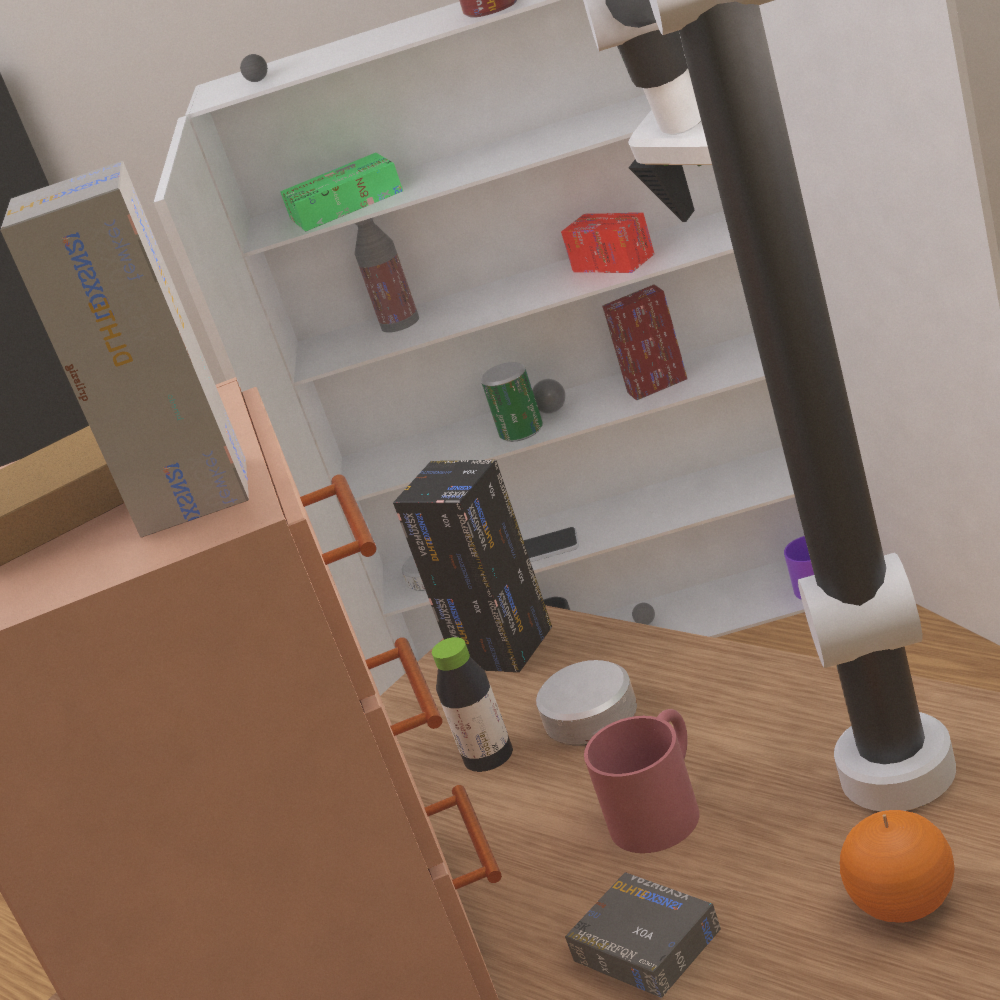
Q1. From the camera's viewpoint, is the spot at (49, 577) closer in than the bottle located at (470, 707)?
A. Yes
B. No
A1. A. Yes

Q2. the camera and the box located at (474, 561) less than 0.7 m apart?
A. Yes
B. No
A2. B. No

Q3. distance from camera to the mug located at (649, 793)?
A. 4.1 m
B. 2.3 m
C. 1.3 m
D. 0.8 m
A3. C. 1.3 m

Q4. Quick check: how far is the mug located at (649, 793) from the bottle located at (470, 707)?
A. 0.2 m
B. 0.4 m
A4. A. 0.2 m

